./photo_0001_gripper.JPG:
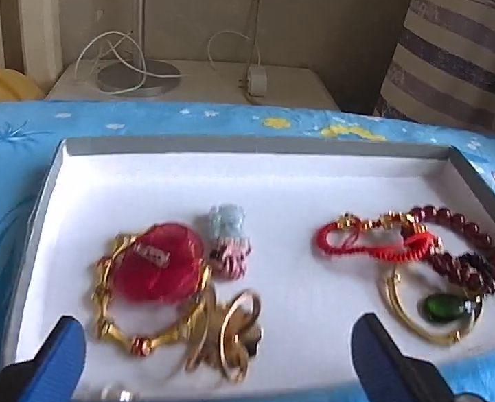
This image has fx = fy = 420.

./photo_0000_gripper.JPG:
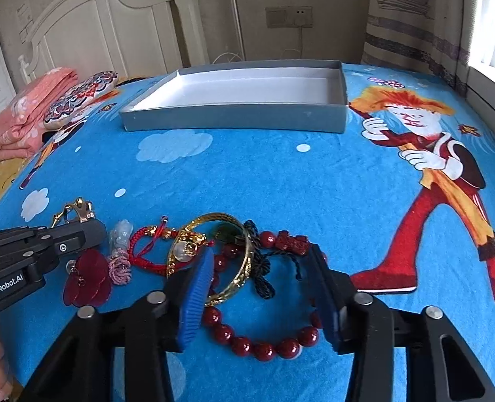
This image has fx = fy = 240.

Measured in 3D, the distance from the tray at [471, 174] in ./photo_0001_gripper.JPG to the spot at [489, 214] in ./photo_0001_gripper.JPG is 3.5 cm.
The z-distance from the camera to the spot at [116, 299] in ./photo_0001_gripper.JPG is 19.1 cm.
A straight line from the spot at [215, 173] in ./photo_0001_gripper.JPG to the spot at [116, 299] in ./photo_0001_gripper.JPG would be 11.4 cm long.
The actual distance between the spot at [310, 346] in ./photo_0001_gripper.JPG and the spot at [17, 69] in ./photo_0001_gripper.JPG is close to 82.3 cm.
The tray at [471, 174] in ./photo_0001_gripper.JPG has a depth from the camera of 28.8 cm.
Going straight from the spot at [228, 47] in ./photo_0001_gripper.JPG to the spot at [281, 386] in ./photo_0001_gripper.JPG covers 76.1 cm.
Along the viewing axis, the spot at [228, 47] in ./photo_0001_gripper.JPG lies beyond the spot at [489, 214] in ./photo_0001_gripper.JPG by 55.4 cm.
